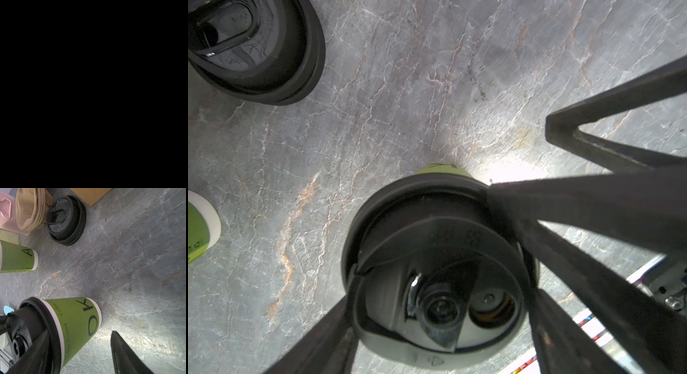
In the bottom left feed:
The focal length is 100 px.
Distance of the green paper cup at (74, 324) from the gripper fingertips? Use inches. Round it. roughly 1 inch
